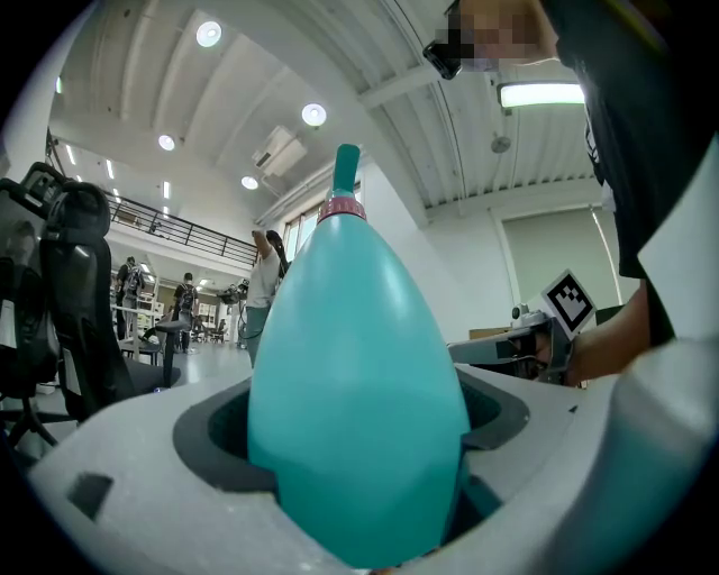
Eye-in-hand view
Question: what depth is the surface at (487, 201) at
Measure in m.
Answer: 1.978 m

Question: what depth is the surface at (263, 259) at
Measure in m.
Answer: 1.192 m

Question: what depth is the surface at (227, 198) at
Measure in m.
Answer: 4.185 m

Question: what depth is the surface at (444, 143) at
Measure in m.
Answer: 1.357 m

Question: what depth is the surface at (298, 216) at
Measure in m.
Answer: 5.152 m

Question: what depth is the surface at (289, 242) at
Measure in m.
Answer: 5.254 m

